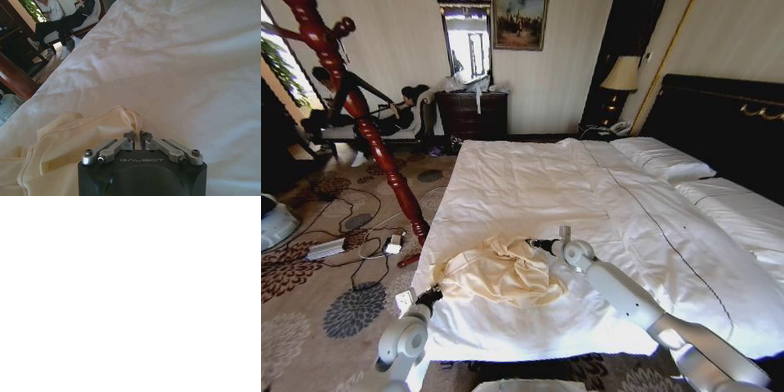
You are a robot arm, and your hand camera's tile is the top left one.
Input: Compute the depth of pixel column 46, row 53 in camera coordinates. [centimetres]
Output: About 377.4 centimetres.
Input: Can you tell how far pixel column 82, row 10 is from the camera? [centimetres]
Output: About 275.9 centimetres.
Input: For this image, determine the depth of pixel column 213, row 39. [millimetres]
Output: About 360 millimetres.
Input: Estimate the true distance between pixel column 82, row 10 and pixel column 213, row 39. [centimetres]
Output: About 295.6 centimetres.
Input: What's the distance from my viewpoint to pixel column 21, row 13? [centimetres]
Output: About 417.7 centimetres.
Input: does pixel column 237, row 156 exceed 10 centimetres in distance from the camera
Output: Yes.
